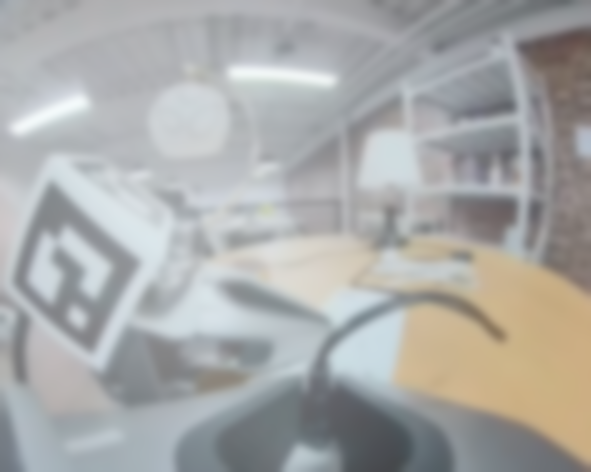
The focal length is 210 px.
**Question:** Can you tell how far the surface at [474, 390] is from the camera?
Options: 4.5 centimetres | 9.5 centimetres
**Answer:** 9.5 centimetres

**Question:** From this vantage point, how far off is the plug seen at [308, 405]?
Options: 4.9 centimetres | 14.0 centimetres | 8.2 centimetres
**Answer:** 8.2 centimetres

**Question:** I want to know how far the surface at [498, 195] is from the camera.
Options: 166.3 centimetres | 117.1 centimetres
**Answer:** 117.1 centimetres

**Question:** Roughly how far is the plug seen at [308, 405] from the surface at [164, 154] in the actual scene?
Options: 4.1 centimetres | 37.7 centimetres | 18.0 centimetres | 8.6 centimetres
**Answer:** 37.7 centimetres

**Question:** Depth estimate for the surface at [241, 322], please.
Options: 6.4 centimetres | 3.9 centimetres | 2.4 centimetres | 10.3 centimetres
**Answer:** 10.3 centimetres

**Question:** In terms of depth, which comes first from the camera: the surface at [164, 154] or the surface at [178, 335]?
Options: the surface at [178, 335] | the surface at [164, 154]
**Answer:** the surface at [178, 335]

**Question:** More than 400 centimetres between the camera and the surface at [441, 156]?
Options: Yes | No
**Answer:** No

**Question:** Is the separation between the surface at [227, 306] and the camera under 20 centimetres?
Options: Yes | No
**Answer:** Yes

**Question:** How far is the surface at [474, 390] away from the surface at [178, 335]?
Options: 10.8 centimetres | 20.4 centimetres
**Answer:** 20.4 centimetres

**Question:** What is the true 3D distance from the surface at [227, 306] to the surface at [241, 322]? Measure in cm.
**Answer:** 1.3 centimetres

